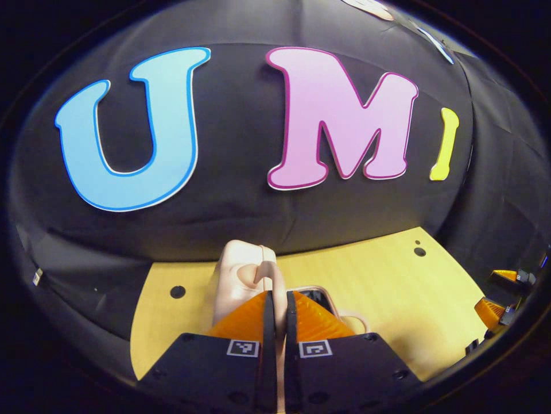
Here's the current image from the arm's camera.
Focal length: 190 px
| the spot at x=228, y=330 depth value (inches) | 3.1 |
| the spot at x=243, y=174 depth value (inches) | 12.8 |
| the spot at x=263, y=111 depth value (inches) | 10.3 |
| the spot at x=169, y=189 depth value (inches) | 11.6 |
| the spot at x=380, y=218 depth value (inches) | 20.7 |
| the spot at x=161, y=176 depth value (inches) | 10.9 |
